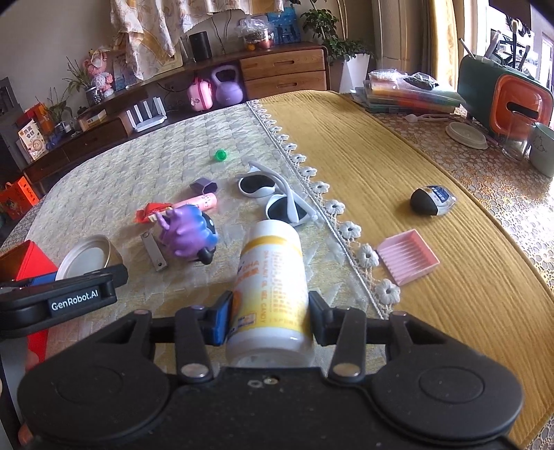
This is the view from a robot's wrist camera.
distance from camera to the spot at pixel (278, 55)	1.226 meters
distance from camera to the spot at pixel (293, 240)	0.160 meters
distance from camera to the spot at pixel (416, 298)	0.174 meters
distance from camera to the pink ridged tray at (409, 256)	0.198 meters
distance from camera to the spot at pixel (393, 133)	0.350 meters
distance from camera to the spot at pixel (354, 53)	1.219 meters
